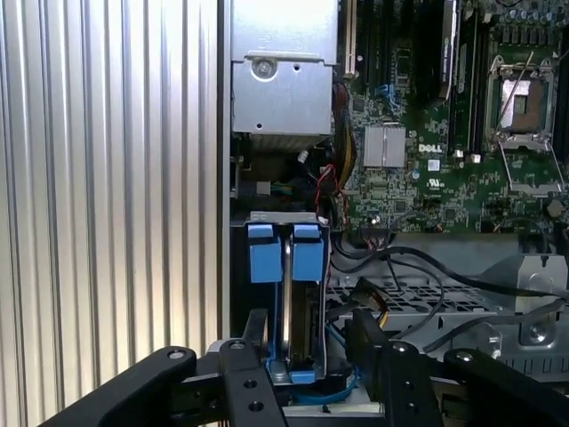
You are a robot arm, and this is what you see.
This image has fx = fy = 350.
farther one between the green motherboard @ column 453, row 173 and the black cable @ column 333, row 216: The green motherboard.
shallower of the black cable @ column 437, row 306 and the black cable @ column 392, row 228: The black cable @ column 437, row 306.
